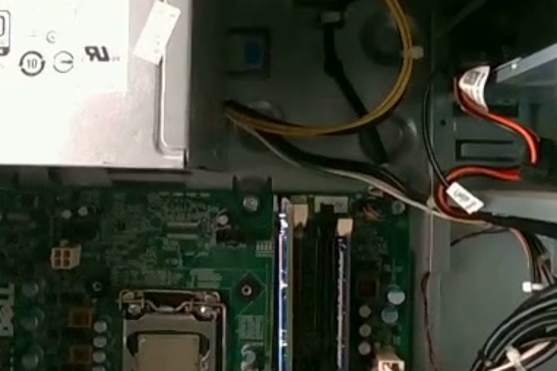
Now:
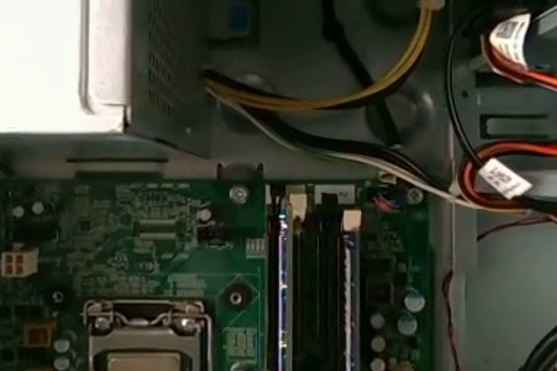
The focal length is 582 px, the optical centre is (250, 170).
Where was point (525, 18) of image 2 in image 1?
[485, 69]
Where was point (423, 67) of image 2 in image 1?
[408, 99]
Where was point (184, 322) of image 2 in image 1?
[203, 309]
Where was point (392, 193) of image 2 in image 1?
[379, 204]
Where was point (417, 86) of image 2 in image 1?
[403, 114]
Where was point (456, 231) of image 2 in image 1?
[433, 237]
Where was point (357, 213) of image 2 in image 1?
[349, 221]
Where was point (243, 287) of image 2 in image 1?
[253, 280]
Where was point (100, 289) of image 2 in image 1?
[133, 281]
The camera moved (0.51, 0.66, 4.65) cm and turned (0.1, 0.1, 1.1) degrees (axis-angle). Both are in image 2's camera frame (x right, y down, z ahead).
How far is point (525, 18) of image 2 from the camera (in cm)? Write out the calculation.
In image 1: (485, 69)
Lens distortion: small
Corrected for the turn = (485, 69) rotated by (-0.1, -0.1, -1.1) degrees = (482, 66)
Shift in y = 66 - 18 = 48 px
Pixels from centre = 66 - 170 = -104 px
Depth = (focal length · move down - pixels from centre · move ahead) / shift = (582 · 0.66 - (-104) · 4.65) / 48 = (384.12 - (-483.6)) / 48 = 867.72 / 48 = 18.1 cm
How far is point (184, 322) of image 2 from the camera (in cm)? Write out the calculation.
In image 1: (203, 309)
Lens distortion: small
Corrected for the turn = (203, 309) rotated by (-0.1, -0.1, -1.1) degrees = (205, 311)
Shift in x = 205 - 184 = 21 px
Pixels from centre = 205 - 250 = -45 px
Depth = (focal length · move right - pixels from centre · move ahead) / shift = (582 · 0.51 - (-45) · 4.65) / 21 = (296.82 - (-209.25)) / 21 = 506.07 / 21 = 24.1 cm
